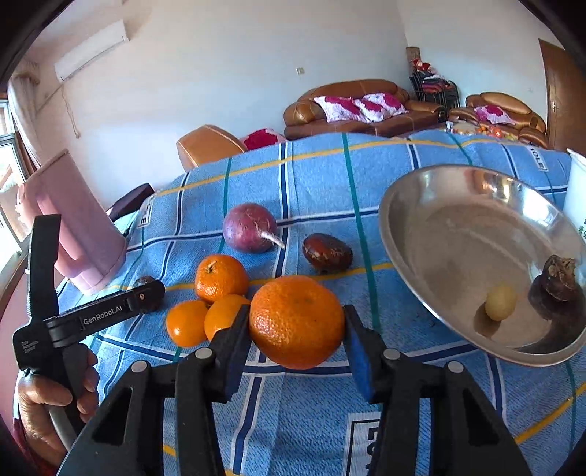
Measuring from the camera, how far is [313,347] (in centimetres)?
8.9

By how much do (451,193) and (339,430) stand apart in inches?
9.65

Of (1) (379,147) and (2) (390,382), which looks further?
(1) (379,147)

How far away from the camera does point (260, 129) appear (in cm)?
181.3

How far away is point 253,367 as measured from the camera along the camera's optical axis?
0.450 feet

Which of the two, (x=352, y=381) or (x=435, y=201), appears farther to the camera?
(x=435, y=201)

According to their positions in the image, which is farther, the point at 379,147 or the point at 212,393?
the point at 379,147

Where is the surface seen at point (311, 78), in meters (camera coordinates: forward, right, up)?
(2.140, 0.193, 2.117)

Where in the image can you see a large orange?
(296,322)

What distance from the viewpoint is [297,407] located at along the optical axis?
0.11 meters

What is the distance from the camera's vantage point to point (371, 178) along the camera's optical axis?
232 mm

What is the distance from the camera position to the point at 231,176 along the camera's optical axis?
276mm

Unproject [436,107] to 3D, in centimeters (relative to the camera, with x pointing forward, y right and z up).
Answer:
(219.3, 196.2, 201.3)

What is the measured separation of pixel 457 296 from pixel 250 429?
0.549 ft

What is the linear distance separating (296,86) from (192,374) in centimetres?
286.4

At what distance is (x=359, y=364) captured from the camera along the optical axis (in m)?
0.08

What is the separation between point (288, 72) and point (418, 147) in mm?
2651

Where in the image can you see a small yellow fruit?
[500,302]

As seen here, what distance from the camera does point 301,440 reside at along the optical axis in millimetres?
92
